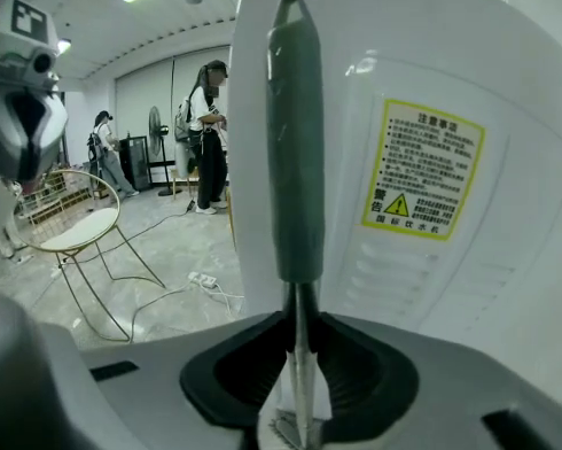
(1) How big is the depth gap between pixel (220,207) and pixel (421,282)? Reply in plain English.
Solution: Roughly 203.0 centimetres farther from the camera.
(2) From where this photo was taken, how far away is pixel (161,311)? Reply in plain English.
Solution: About 76.7 centimetres from the camera.
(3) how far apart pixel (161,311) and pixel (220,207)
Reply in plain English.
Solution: Just about 152.5 centimetres.
